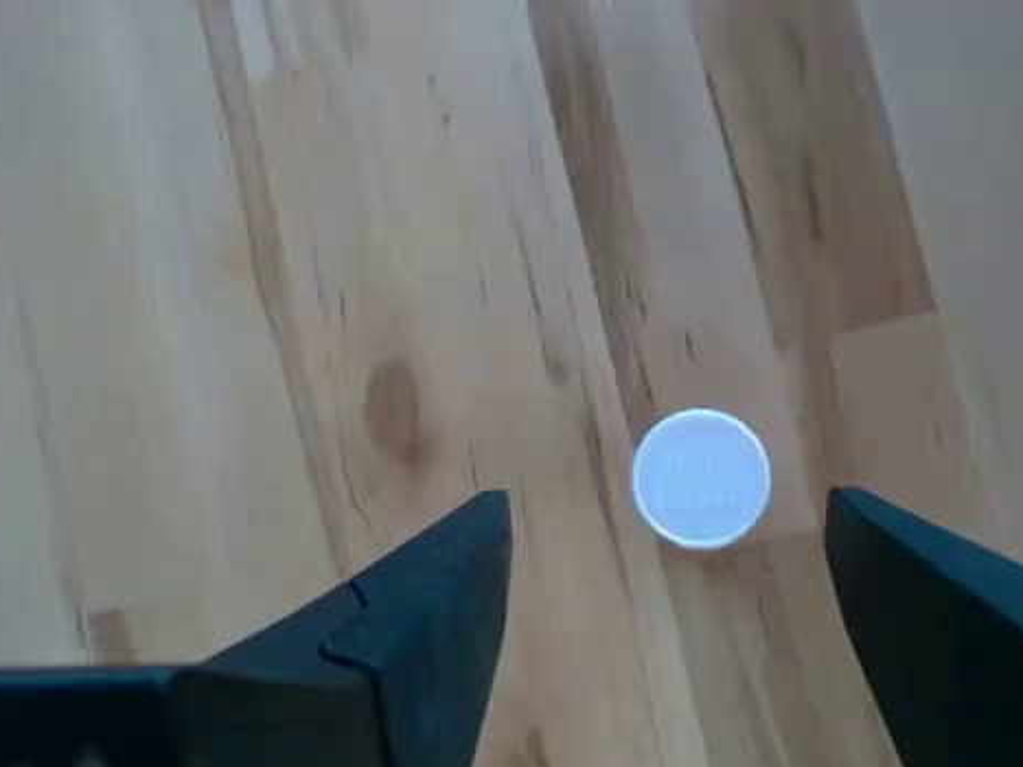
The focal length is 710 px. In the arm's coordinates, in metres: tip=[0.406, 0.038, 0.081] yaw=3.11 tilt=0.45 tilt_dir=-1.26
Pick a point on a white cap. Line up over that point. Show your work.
White cap: pixel (702, 459)
Going straight down, the gripper lands at: (686, 504)
Gap right in the picture ≈ 0.003 m
Gap up in the picture ≈ 0.009 m
Picture right, in the arm's axes = (cos(yaw), sin(yaw)) = (cos(3.11), sin(3.11)) = (-1.000, 0.032)
Picture up, in the arm's axes = (-sin(yaw), cos(yaw)) = (-0.032, -1.000)
Move = gap right * picture right + gap up * picture up = 0.003 * (-1.000, 0.032) + 0.009 * (-0.032, -1.000) = (-0.003, -0.009) m
Goal = tip + move = (0.406, 0.038) + (-0.003, -0.009) = (0.403, 0.029) m
Length of the move = sqrt((-0.003)^2 + (-0.009)^2) = 0.009 m
Lined up before the move (within 0.02 m)? 0.009 < 0.02, so yes
